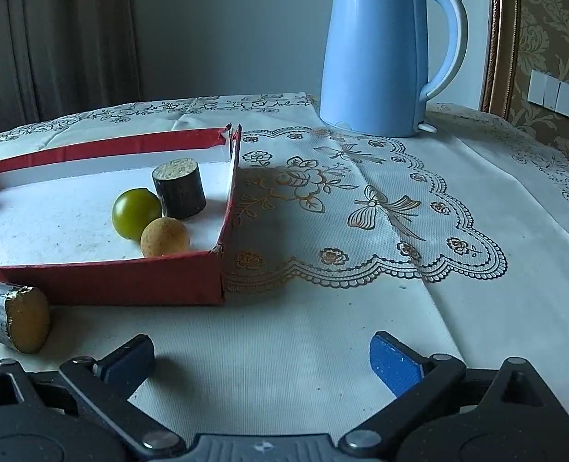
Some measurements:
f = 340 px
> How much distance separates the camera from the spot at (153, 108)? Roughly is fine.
approximately 0.54 m
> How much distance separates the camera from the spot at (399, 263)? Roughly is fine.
approximately 0.21 m
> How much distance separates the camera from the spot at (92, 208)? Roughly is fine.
approximately 0.25 m
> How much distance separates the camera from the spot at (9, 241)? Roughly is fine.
approximately 0.21 m
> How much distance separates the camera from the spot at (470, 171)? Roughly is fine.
approximately 0.35 m
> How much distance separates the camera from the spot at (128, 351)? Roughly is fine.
approximately 0.10 m
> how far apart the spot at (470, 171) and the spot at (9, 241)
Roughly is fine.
approximately 0.46 m
